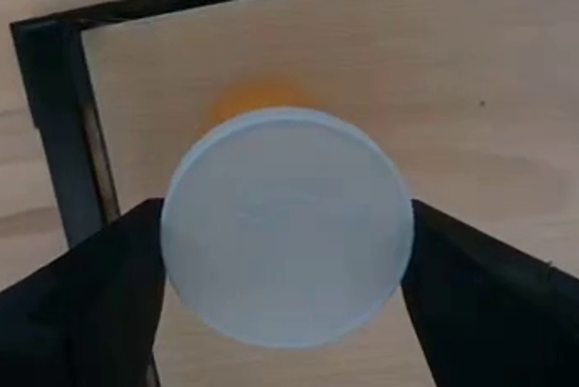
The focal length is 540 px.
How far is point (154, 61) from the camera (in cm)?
16.8
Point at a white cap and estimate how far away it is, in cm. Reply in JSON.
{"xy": [286, 211], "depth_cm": 9.7}
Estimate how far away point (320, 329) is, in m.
0.100
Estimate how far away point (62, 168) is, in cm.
14.5
